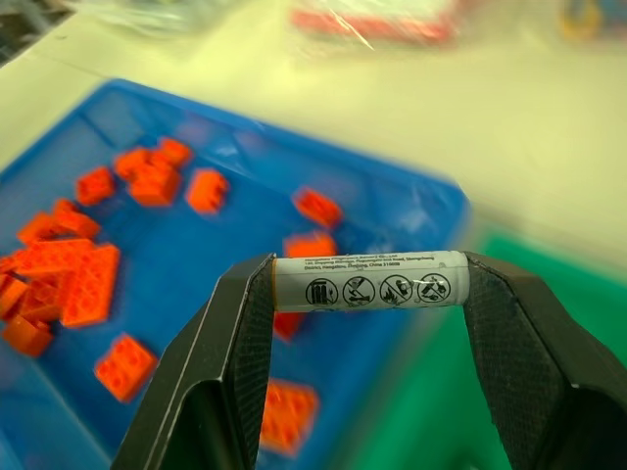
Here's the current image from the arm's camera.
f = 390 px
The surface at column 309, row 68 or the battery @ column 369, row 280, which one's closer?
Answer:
battery @ column 369, row 280
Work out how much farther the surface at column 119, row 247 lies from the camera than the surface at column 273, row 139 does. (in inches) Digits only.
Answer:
2.1
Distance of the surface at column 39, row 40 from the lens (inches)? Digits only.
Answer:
25.1
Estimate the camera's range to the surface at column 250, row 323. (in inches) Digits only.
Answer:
2.8
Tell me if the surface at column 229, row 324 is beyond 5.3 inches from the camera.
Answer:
no
